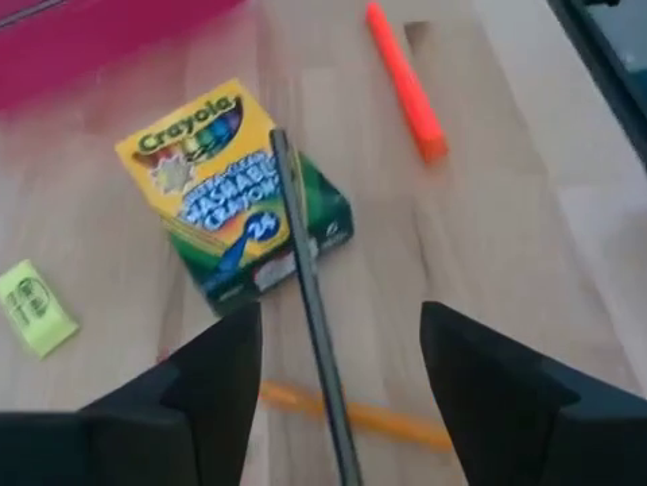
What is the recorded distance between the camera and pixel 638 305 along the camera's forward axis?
0.586 feet

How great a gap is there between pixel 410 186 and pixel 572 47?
0.137 meters

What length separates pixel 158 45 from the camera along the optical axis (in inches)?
11.43

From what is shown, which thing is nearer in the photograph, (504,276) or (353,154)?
(504,276)

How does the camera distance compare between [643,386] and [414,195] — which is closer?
[643,386]

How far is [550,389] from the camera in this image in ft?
0.212

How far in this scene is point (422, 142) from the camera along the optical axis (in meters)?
0.216

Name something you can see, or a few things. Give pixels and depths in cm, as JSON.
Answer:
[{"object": "dark pencil", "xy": [303, 257], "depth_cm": 17.4}, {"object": "yellow-green crayon box", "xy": [228, 176], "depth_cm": 19.7}]

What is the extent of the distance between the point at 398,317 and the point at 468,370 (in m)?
0.101

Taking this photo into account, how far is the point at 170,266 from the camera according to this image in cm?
20.4

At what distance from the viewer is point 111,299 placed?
0.198 meters

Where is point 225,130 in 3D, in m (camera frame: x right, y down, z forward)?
(-0.047, -0.054, 0.209)

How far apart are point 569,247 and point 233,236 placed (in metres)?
0.145

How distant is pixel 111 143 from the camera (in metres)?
0.249

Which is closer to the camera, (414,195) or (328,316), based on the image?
(328,316)

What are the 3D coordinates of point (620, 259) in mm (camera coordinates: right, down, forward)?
(125, 7, 189)

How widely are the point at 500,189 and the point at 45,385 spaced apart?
223 millimetres

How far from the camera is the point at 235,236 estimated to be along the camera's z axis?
0.180 meters
